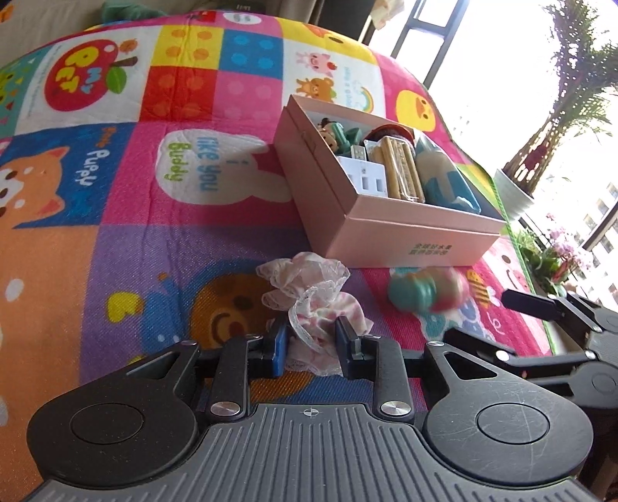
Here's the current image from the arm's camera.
> How far back from the lens is the spot at (345,313)?
A: 3 cm
B: 28 cm
C: 14 cm
D: 7 cm
C
> How far back from the lens is the spot at (120,319)?
A: 14 cm
B: 6 cm
C: 21 cm
D: 9 cm
A
> How far back from the lens is the spot at (107,116)?
A: 18 cm
B: 58 cm
C: 27 cm
D: 40 cm
C
> How far back from the lens is the spot at (194,289)?
A: 17 cm
B: 30 cm
A
> How far back from the lens is the spot at (238,241)?
A: 43 cm
B: 21 cm
C: 87 cm
B
> How far back from the lens is the spot at (420,306)?
A: 11 cm
B: 59 cm
C: 19 cm
D: 34 cm
C
